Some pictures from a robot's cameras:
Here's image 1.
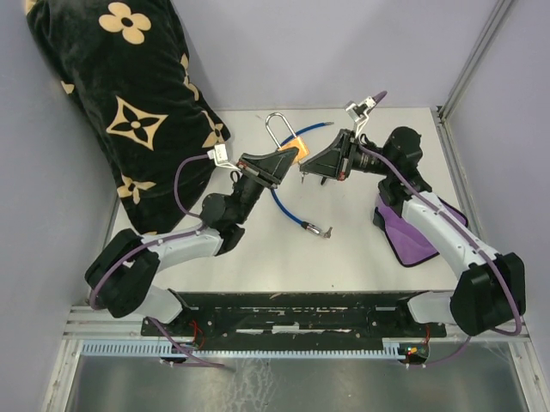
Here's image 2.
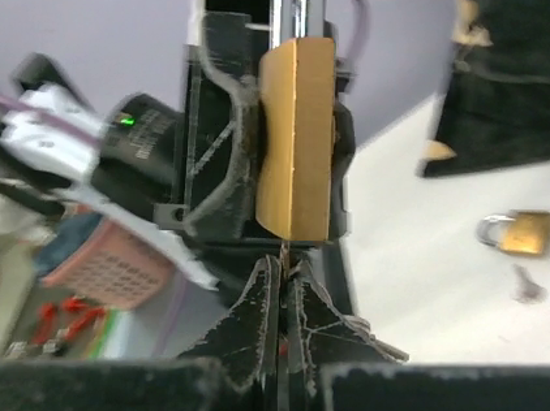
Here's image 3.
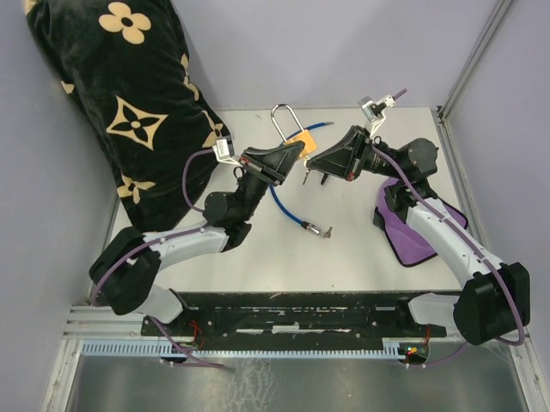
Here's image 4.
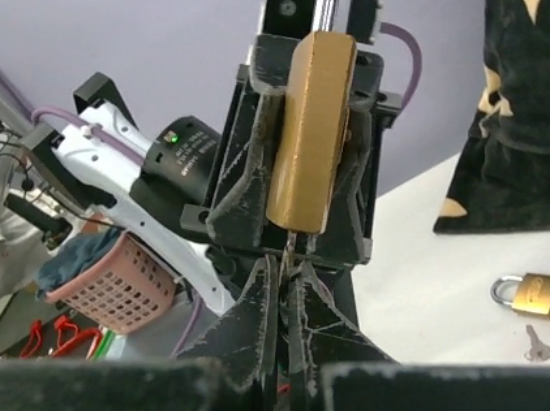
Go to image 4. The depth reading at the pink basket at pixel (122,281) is 36.7 inches.
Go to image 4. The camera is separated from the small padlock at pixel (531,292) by 20.3 inches.
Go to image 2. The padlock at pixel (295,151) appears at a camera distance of 4.3 inches.
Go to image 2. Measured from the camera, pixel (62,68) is 30.5 inches away.
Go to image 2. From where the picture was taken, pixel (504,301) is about 18.9 inches away.
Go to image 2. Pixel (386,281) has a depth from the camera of 23.9 inches.
